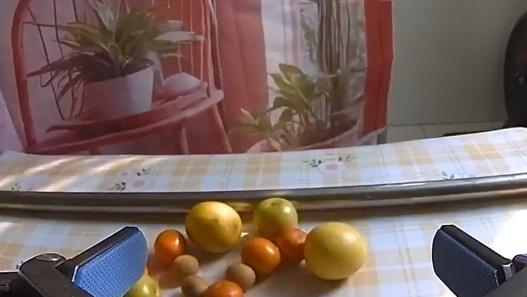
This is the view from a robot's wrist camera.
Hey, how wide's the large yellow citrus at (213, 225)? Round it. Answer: about 6 cm
